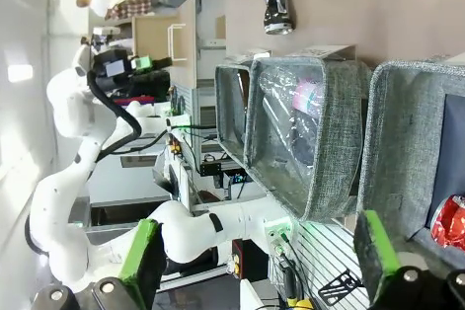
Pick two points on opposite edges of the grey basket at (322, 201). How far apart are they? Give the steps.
Physical size ≈ 22.2 cm
Opposite edges: (298, 218), (312, 58)
Size in the image = √((312 - 298)² + (218 - 58)²) = 161 px
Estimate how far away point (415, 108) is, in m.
0.376
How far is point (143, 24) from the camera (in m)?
2.349
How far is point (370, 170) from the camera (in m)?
0.375
